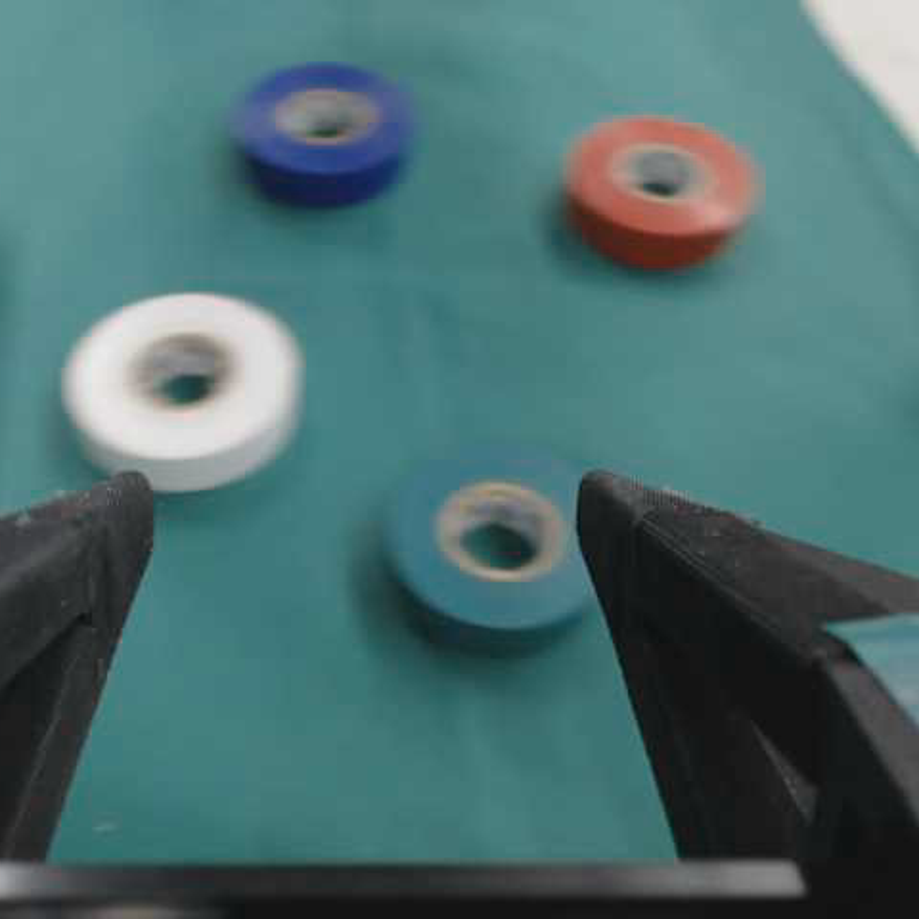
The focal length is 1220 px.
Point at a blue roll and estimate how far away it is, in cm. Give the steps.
Position in the image: (322, 129)
Edges: (234, 134), (410, 134)
Span in the image = 410 - 234 = 176 px
Real span ≈ 7.3 cm
Distance = focal length · real span / span in the image = 1220 · 7.3 / 176 = 50.6 cm
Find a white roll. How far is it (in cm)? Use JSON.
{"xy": [182, 383], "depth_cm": 43.9}
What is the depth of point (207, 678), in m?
0.369
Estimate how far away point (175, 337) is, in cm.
43.5
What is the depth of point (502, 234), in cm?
49.8
